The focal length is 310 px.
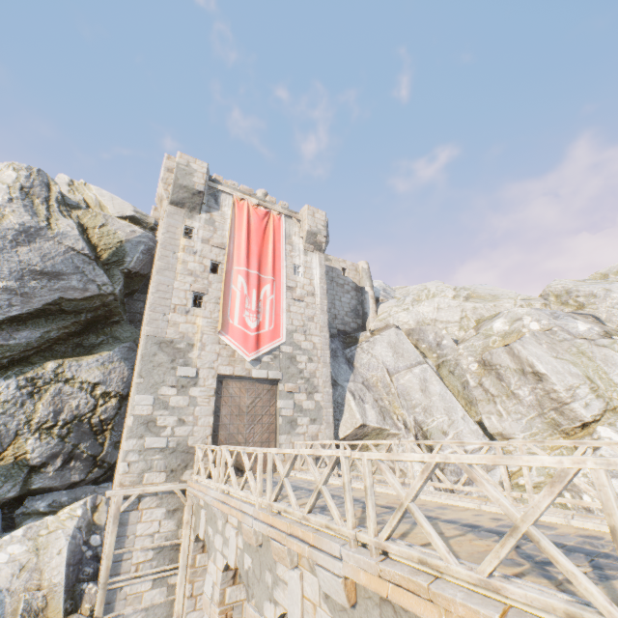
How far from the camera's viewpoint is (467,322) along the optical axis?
22219 millimetres

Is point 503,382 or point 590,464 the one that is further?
point 503,382

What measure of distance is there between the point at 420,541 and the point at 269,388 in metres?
10.6

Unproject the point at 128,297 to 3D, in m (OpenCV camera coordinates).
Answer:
(-8.83, -0.54, 15.16)

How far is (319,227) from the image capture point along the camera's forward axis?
19.1 metres

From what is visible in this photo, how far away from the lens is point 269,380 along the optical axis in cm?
1466

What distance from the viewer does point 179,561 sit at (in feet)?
34.3

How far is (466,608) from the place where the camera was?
2756 mm

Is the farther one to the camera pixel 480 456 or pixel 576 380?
pixel 576 380

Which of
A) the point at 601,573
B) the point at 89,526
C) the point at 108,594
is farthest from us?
the point at 89,526

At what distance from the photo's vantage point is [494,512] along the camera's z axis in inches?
234

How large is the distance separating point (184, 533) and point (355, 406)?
373 inches

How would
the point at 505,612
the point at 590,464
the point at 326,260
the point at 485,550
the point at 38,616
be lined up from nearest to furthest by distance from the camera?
the point at 590,464 → the point at 505,612 → the point at 485,550 → the point at 38,616 → the point at 326,260

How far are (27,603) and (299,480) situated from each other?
7.95 m

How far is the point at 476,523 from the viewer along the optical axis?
5.25m

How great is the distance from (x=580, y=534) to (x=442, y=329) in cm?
1881

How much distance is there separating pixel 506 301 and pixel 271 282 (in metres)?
18.1

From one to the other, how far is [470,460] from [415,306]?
21.5 metres

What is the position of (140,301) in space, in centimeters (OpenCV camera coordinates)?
(-839, -36, 1538)

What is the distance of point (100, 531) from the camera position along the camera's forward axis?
422 inches

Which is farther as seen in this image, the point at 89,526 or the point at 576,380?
the point at 576,380

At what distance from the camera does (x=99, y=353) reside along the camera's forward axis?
12555mm

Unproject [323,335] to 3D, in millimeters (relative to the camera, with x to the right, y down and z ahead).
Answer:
(769, 1458, 16969)
